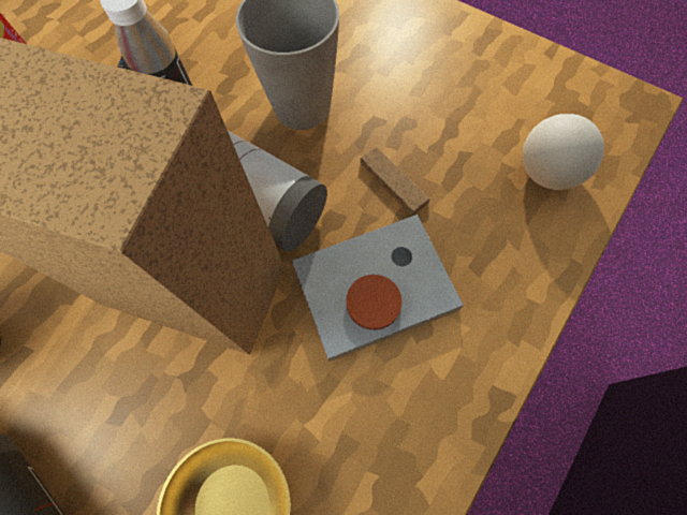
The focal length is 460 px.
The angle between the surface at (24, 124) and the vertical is 90 degrees.
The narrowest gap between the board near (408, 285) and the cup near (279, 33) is 135 mm.
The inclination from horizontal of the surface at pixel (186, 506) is 37 degrees.
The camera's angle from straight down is 22 degrees.
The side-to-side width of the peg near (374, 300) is 46 mm.
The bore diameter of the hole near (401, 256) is 19 mm.
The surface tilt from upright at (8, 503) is 46 degrees.
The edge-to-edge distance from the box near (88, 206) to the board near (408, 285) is 8 mm.
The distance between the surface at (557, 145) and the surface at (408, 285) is 173 mm.
